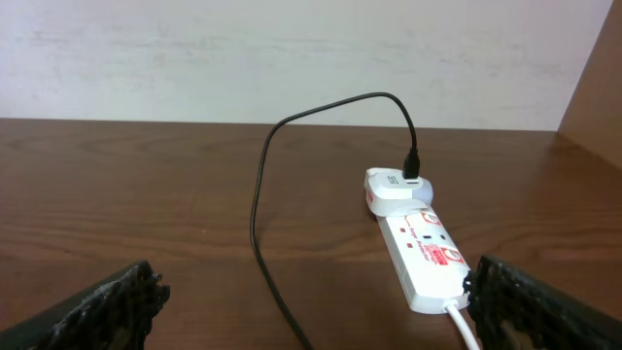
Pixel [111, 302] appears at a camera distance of 7.2 cm.
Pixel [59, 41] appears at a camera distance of 52.0 cm.
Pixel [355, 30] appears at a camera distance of 53.7 cm.
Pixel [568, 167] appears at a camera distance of 51.2 cm.
